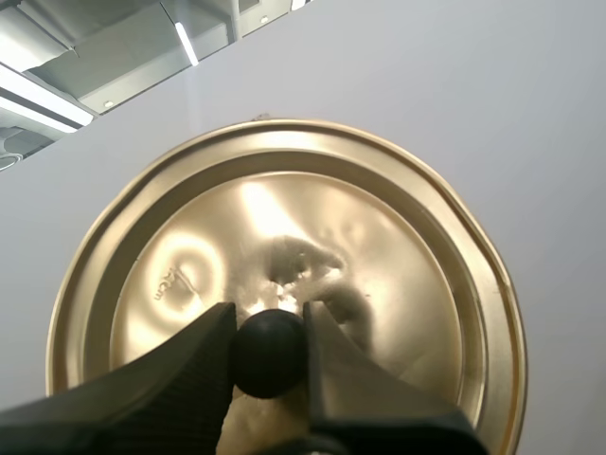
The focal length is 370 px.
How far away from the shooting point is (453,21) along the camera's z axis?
36.2 cm

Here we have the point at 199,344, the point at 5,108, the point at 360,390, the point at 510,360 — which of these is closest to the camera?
the point at 360,390

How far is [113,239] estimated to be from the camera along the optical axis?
0.487 feet

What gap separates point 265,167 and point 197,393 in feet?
0.307

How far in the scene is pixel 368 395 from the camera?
0.063 meters

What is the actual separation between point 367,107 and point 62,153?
11.38 inches

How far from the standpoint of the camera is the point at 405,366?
0.142 metres

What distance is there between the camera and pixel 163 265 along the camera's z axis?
0.507 ft

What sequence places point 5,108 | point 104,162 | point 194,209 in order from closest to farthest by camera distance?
point 194,209, point 104,162, point 5,108

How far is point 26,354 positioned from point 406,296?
13.46 inches

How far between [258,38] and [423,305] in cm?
31.1

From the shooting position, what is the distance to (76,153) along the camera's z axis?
338 millimetres

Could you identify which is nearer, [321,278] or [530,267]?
[321,278]

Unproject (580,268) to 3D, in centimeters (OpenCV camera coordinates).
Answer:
(27.2, 4.4, 36.5)

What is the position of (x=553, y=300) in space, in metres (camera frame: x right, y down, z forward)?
(0.241, 0.075, 0.360)

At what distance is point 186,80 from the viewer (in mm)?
344

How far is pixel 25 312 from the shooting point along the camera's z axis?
1.049ft

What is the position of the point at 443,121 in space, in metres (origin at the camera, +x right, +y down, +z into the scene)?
(0.130, -0.101, 0.356)

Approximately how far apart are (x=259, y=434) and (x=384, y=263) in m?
0.081

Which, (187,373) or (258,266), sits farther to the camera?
(258,266)

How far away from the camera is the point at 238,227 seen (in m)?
0.153

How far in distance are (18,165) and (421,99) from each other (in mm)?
386
